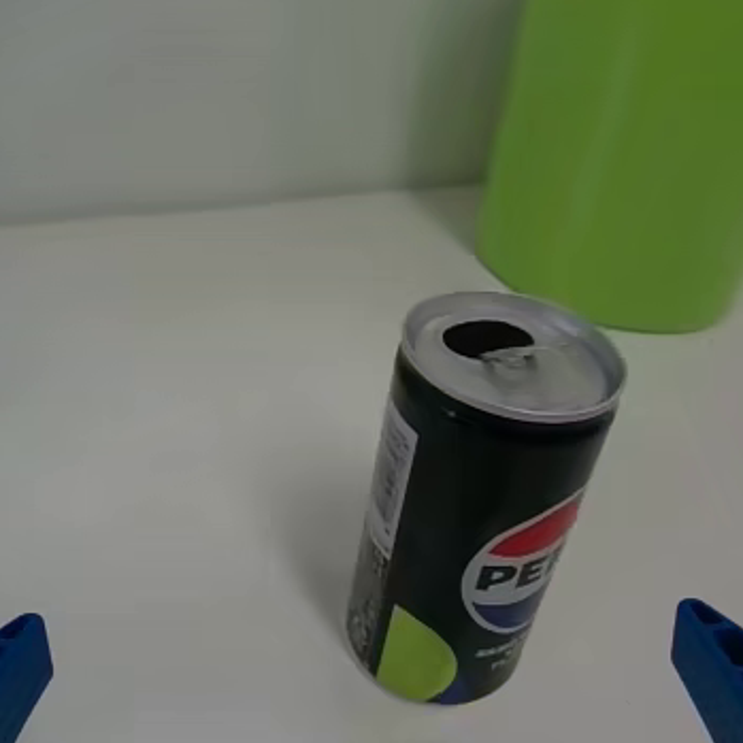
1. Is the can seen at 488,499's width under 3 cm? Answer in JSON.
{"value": false}
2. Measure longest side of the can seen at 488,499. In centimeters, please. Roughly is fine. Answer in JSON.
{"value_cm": 11}
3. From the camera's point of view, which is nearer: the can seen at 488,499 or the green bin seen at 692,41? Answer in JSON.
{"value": "can"}
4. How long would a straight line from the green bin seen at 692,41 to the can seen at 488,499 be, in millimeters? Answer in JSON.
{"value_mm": 257}
